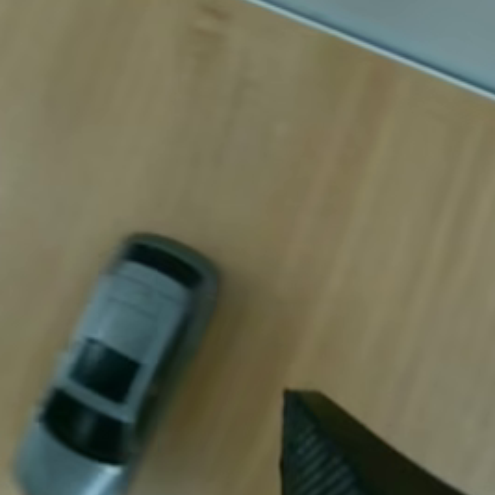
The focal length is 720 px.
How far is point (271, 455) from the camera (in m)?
0.17
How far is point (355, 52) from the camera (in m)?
0.17
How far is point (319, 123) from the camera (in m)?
0.17
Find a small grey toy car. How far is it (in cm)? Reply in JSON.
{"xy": [143, 325], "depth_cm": 15.2}
